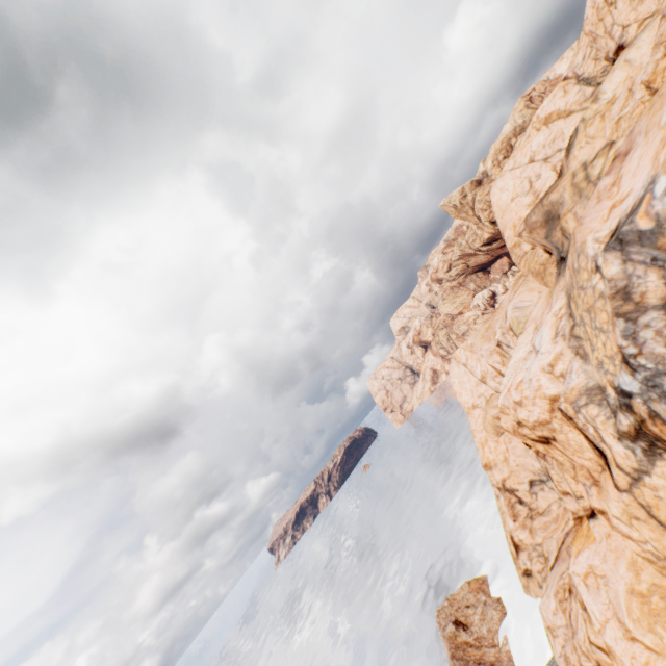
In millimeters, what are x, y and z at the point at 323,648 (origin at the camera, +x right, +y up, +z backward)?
(-1948, -62241, -65625)

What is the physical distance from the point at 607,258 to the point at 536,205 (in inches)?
673

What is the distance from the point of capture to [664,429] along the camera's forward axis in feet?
27.9

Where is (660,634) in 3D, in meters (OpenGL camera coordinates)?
(14.43, -13.28, -14.68)

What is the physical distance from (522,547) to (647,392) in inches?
1373

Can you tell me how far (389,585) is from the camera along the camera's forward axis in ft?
197

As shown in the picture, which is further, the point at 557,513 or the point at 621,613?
the point at 557,513

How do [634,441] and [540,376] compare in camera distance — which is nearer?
[634,441]

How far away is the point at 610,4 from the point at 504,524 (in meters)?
44.7

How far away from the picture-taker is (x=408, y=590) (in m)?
53.4

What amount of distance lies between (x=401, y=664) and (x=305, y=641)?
46728 mm

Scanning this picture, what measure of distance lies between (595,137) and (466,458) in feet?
211

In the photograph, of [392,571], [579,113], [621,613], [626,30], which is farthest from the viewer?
[392,571]

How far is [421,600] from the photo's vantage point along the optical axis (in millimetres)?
48188

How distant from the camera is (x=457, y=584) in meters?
43.9

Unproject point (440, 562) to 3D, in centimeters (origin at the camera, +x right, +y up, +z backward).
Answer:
(1648, -3510, -5094)

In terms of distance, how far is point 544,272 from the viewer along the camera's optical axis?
23.7 m

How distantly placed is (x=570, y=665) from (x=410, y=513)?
59360 mm

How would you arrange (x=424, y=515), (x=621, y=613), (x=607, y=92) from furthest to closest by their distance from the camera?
1. (x=424, y=515)
2. (x=607, y=92)
3. (x=621, y=613)

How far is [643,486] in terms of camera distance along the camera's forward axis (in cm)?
1056

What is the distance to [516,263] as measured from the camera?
2953 cm

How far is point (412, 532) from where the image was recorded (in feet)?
221

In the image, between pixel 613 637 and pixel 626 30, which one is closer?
pixel 613 637
